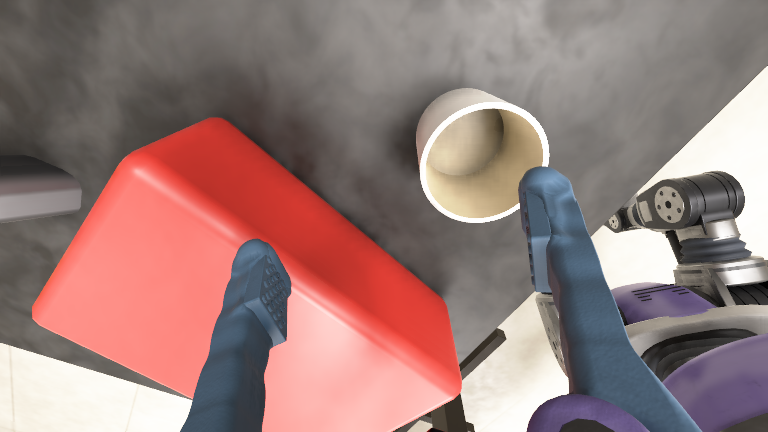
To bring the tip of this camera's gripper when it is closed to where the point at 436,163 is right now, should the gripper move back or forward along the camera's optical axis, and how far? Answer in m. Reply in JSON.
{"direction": "forward", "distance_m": 0.109}

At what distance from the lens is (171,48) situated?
0.215m

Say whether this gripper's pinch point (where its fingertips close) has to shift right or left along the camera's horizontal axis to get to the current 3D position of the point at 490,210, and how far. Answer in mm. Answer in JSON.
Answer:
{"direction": "right", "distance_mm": 61}

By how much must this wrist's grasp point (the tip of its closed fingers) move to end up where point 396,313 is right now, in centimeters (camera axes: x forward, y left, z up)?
(9.4, -0.5, -6.2)

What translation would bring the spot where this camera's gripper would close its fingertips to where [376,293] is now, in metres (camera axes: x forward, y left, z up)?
(0.091, 0.010, -0.048)

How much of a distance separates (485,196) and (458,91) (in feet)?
0.232

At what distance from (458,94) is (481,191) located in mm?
65

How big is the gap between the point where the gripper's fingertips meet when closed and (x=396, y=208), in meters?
0.136

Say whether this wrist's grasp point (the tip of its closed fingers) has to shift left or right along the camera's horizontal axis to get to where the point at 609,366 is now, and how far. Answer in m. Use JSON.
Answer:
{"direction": "right", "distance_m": 0.036}

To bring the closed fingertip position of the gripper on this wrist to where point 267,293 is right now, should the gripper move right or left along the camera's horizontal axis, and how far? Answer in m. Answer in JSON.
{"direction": "left", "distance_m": 0.045}

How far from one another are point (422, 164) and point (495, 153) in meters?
0.090

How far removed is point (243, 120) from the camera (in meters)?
0.238

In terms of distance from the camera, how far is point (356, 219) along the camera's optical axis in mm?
276

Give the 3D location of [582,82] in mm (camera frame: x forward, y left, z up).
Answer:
(220, -136, 91)

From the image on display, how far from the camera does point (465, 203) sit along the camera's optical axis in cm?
20.9

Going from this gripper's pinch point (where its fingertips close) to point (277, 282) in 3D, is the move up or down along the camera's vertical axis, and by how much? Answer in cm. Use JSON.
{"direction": "down", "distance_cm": 2.0}

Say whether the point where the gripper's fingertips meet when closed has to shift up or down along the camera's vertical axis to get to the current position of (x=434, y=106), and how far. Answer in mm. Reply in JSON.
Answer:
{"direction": "up", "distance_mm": 78}

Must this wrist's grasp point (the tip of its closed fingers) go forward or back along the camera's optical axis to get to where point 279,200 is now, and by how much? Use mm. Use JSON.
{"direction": "forward", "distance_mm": 77}

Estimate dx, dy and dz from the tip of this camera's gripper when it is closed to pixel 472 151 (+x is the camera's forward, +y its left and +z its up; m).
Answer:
(0.103, -0.062, 0.055)

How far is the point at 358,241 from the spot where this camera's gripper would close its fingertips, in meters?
0.124
